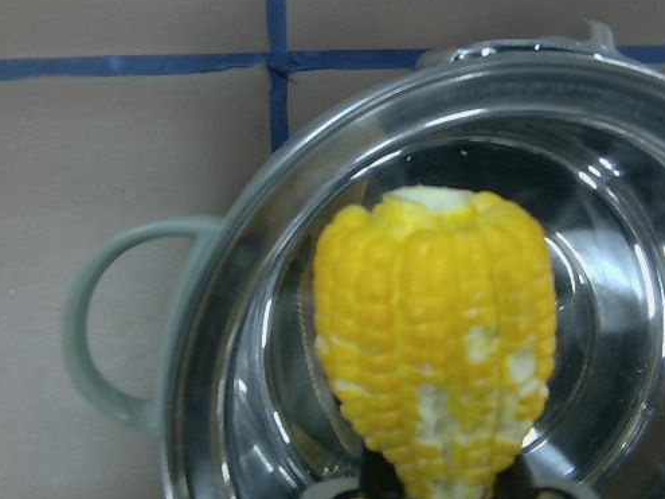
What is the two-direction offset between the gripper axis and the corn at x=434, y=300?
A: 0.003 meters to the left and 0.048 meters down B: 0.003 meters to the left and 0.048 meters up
B
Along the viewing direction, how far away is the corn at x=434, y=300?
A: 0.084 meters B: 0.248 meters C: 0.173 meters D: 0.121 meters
D
